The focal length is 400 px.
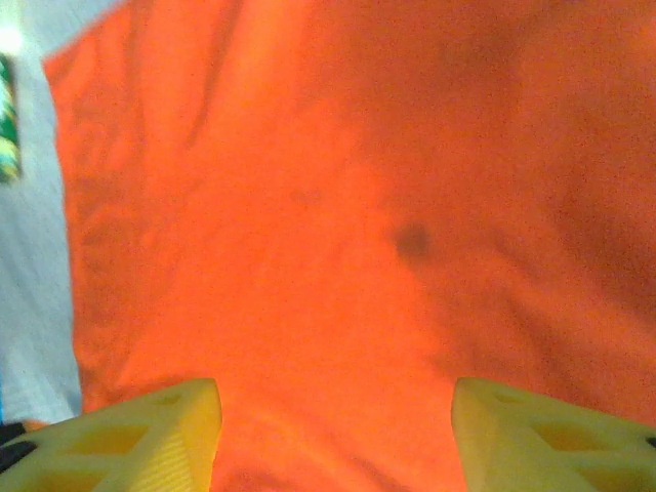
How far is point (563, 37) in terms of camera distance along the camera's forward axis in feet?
0.612

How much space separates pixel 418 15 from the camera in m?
0.223

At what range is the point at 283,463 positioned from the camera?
0.295 m

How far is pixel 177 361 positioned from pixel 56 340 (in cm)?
24.2

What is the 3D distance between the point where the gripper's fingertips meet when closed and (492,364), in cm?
14.8

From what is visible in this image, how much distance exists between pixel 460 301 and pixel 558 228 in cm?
6.1

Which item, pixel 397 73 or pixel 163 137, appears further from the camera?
pixel 163 137

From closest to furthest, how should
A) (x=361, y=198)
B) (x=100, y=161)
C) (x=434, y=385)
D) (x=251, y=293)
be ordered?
(x=434, y=385) < (x=361, y=198) < (x=251, y=293) < (x=100, y=161)

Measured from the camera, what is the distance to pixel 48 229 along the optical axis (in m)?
0.486

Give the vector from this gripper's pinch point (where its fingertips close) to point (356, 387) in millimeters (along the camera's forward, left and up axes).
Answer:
(165, -16, -54)

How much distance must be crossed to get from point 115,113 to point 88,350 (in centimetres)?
26.0

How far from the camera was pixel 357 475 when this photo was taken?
26.0 cm

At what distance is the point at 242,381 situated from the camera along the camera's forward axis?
0.314 m

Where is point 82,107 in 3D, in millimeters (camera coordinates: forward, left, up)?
(418, 260, 151)

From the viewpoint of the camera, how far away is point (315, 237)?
0.269 m

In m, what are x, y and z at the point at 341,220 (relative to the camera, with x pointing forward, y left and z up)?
(0.258, -0.008, 0.019)

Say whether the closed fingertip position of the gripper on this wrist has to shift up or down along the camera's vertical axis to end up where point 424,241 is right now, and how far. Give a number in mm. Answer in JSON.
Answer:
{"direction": "up", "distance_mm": 40}

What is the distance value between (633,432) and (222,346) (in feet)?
0.975

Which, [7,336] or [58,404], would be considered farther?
[7,336]

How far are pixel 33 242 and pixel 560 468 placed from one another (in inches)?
24.28

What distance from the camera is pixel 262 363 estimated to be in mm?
302

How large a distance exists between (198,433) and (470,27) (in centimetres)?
22.4

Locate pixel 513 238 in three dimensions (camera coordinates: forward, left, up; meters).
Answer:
(0.203, -0.093, 0.006)

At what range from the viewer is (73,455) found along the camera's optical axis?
2.42 inches

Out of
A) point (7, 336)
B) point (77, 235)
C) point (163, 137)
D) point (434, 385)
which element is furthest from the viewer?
point (7, 336)

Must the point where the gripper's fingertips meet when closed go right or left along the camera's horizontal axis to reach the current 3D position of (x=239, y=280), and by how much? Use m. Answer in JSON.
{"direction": "left", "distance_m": 0.071}

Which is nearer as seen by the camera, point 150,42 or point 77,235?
point 150,42
